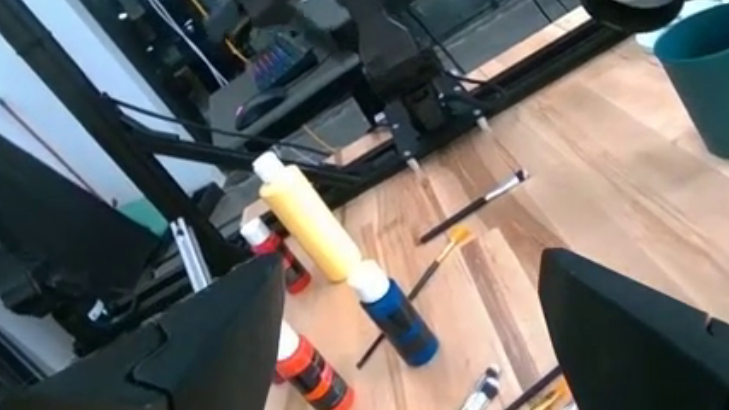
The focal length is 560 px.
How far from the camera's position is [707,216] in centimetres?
42.2

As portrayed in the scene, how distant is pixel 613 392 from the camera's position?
0.269ft

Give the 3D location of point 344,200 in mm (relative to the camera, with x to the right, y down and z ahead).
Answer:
(-29, -7, 783)

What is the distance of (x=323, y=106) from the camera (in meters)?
1.135

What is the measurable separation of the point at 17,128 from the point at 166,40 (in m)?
1.037

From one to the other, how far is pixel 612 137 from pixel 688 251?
0.616 ft

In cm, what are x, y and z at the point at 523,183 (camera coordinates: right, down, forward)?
(16.9, -2.3, 58.5)

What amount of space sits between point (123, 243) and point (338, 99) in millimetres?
2443

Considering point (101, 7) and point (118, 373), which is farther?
point (101, 7)

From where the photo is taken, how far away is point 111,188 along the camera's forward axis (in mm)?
3531

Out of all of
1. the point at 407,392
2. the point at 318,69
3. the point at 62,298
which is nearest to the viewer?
the point at 407,392

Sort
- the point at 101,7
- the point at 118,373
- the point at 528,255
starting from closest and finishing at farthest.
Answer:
the point at 118,373, the point at 528,255, the point at 101,7

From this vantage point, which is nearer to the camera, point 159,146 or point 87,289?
point 159,146

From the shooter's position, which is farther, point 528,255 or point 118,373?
point 528,255

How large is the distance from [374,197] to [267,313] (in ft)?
2.138

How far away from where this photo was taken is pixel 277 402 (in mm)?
532

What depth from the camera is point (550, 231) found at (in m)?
0.507

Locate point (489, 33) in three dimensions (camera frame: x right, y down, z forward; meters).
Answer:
(0.798, -1.099, 3.465)

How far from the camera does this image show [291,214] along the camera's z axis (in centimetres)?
58.1

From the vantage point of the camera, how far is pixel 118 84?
351.9cm

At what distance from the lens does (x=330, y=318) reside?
0.592m

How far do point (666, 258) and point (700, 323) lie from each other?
38.8 cm
